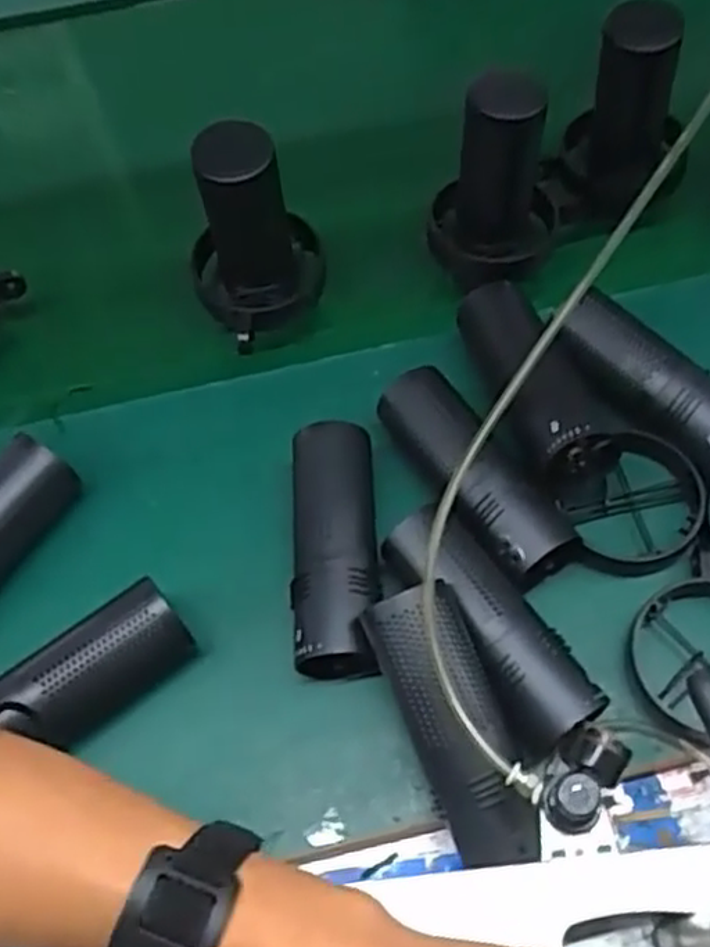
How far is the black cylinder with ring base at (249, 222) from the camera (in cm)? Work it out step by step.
Endpoints: (196, 135), (287, 326)
Physical span ≈ 15.2 cm
Apparent span = √((287 − 196)² + (326 − 135)²) = 212 px
Focal length ≈ 890 px
Depth = focal length × physical span ÷ apparent span = 890 × 15.2 ÷ 212 = 63.8 cm
